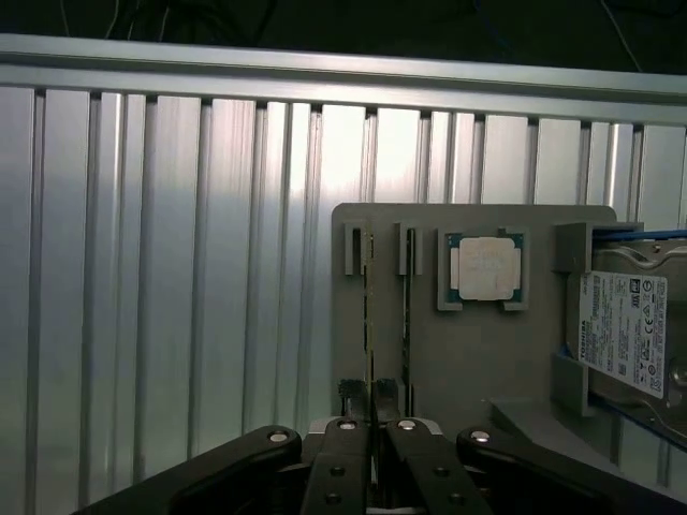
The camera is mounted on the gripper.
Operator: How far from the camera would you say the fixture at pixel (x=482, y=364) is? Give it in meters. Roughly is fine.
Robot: About 0.30m.
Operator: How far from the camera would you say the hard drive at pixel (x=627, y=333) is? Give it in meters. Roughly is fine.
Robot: About 0.24m.
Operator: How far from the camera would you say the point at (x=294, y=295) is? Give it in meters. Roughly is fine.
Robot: About 0.31m.
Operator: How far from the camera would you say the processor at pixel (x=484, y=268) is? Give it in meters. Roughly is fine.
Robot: About 0.29m.
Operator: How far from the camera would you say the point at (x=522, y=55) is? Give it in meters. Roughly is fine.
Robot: About 1.15m.
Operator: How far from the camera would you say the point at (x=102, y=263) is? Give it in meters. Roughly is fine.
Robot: About 0.31m.
